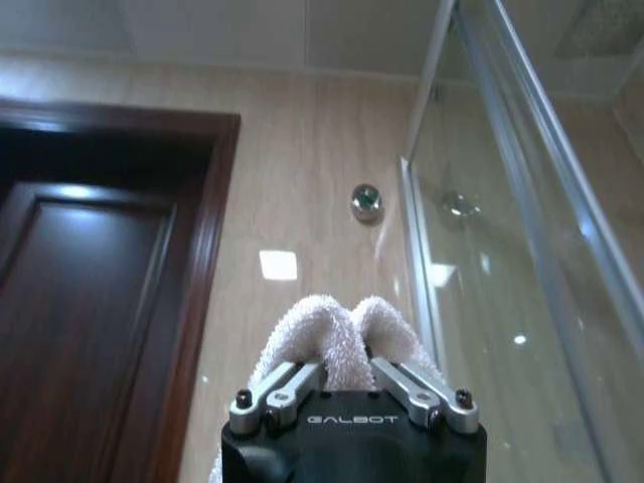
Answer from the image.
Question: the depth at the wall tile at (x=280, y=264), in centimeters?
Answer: 84.8

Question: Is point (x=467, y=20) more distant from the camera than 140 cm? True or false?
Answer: False.

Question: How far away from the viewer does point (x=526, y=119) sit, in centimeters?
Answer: 48.1

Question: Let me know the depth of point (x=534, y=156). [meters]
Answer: 0.458

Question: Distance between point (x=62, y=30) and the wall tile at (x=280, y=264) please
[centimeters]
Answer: 105.5

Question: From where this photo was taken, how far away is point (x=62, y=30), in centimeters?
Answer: 115.1

